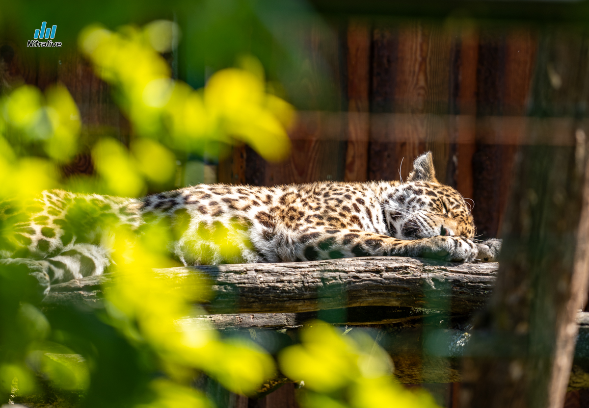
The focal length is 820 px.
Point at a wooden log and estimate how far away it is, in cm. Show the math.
Pixel: (323, 285)
Endpoints: (47, 295), (492, 281)
Size in pixels = sqrt((492 - 47)^2 + (295 - 281)^2) = 445 px
True size ≈ 120.0 cm
Depth = focal length * true size / size in pixels = 820 * 120.0 / 445 = 221.1 cm
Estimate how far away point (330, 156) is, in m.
3.198
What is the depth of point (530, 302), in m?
1.501
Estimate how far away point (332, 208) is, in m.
2.784
